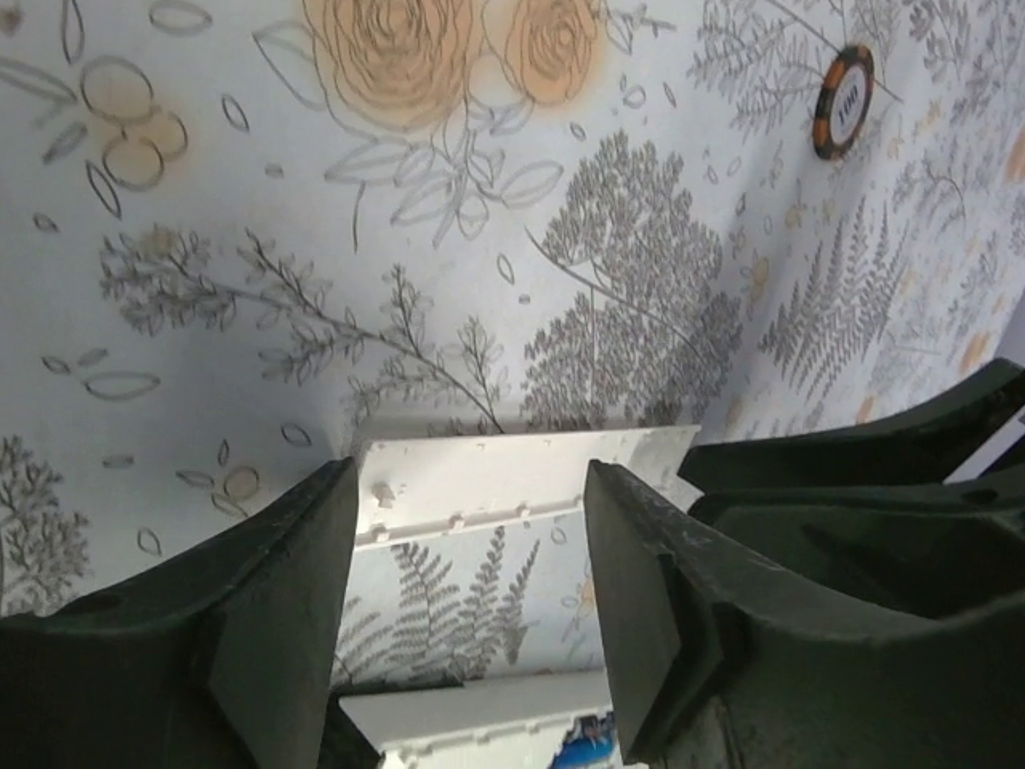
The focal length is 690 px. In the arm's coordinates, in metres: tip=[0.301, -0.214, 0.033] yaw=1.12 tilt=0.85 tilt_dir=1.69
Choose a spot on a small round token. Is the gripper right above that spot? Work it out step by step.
Small round token: at (848, 84)
Where the gripper would land: (415, 440)
Gap right in the picture ≈ 0.192 m
Gap up in the picture ≈ 0.074 m
Picture right, in the arm's axes = (cos(yaw), sin(yaw)) = (cos(1.12), sin(1.12)) = (0.436, 0.900)
Picture up, in the arm's axes = (-sin(yaw), cos(yaw)) = (-0.900, 0.436)
Move = gap right · picture right + gap up · picture up = 0.192 · (0.436, 0.900) + 0.074 · (-0.900, 0.436) = (0.017, 0.205) m
Goal = tip + move = (0.301, -0.214) + (0.017, 0.205) = (0.318, -0.009) m
Length of the move = √(0.017² + 0.205²) = 0.206 m
Lined up (within 0.02 m)? 0.206 ≥ 0.02, so no
